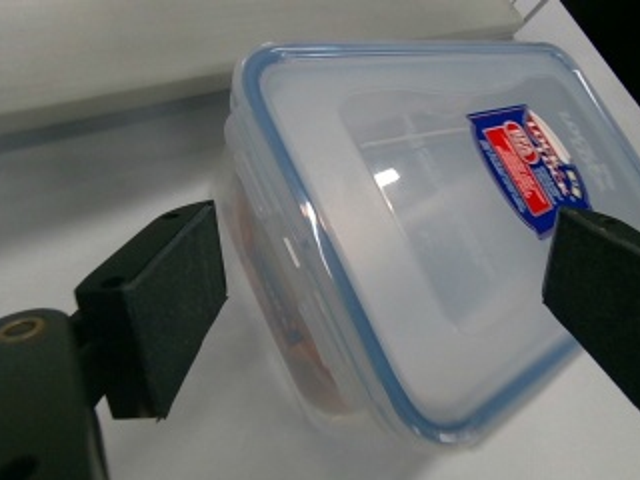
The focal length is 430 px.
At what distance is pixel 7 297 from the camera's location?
135mm

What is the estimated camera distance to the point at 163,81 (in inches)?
6.83

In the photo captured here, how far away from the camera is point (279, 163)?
11.5 cm

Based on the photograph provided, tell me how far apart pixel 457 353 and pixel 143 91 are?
14.6 centimetres

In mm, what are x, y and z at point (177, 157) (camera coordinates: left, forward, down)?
(56, 175, -33)

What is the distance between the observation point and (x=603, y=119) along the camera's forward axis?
199mm

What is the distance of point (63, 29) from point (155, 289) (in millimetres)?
138

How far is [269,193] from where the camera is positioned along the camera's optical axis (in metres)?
0.119

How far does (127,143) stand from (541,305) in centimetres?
15.7

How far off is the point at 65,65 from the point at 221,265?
0.108 m

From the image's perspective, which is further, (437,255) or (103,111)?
(103,111)

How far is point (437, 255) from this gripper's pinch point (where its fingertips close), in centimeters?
1.8

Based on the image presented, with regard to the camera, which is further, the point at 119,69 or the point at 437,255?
the point at 119,69

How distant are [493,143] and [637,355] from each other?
9.7 cm

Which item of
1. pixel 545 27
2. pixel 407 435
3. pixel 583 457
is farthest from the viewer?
pixel 545 27

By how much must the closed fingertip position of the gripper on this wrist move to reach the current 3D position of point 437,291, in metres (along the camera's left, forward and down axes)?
(-0.013, 0.006, 0.008)

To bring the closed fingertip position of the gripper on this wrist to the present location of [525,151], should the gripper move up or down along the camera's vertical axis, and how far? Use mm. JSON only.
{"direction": "up", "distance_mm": 40}

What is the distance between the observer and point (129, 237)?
155 mm

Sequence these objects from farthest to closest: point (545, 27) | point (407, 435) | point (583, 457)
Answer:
point (545, 27) > point (583, 457) > point (407, 435)

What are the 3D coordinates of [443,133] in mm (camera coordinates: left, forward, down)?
(-42, 145, -37)

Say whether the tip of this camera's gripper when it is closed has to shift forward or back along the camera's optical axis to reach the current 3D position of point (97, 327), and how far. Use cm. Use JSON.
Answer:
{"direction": "back", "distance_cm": 4.0}

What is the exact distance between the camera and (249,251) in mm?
156

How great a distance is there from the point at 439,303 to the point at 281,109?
7.0cm

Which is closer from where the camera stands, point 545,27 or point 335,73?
point 335,73

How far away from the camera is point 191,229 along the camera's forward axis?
9.1 centimetres

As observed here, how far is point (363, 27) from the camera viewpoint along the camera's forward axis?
0.825 ft

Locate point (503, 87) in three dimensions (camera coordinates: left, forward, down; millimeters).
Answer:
(-76, 173, -63)
